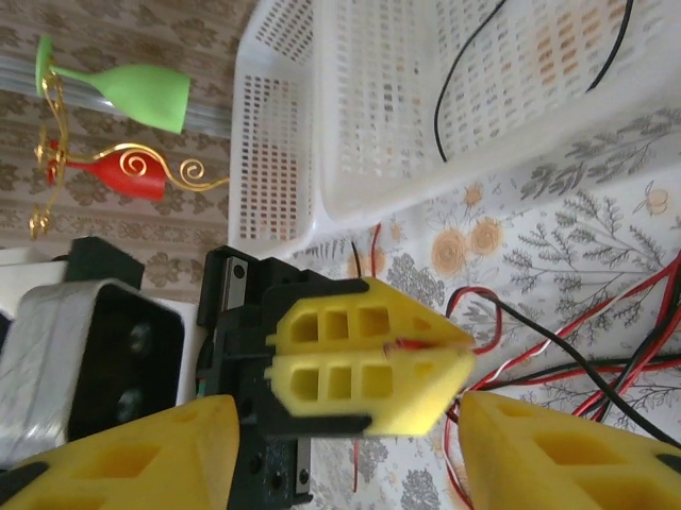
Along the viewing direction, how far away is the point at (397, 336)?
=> Approximately 13.1 centimetres.
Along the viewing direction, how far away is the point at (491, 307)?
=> Approximately 32.0 centimetres.
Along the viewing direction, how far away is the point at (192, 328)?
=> Approximately 16.4 centimetres.
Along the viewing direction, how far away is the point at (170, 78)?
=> Approximately 54.6 centimetres.
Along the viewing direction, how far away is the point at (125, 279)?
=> Approximately 11.8 centimetres.
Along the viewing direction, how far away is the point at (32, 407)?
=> Approximately 9.0 centimetres.
